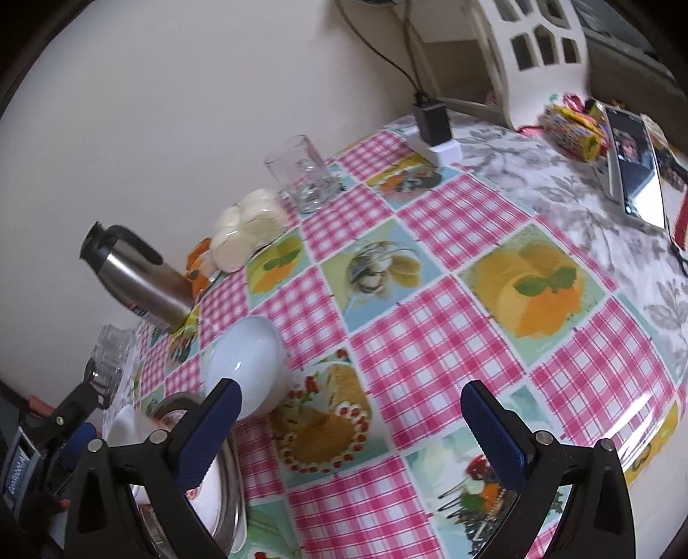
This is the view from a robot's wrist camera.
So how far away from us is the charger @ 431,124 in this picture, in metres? Somewhere near 0.30 metres.
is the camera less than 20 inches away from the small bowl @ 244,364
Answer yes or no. Yes
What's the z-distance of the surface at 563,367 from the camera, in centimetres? Looks like 16 centimetres.
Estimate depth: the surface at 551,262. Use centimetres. The surface at 551,262 sits about 20 centimetres away.
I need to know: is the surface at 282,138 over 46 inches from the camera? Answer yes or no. No
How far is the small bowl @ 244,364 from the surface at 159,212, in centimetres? It comes to 47 centimetres.
